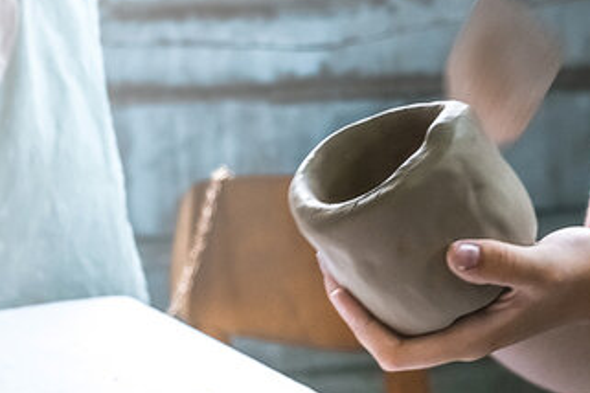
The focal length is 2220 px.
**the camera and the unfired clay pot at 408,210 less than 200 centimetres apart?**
Yep

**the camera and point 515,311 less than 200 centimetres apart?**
Yep

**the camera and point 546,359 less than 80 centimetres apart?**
Nope

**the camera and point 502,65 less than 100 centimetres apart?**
Nope

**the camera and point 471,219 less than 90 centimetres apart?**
Nope

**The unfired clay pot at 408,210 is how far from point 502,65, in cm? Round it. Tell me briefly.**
A string stretched from point 502,65 to the unfired clay pot at 408,210 would measure 14 centimetres.

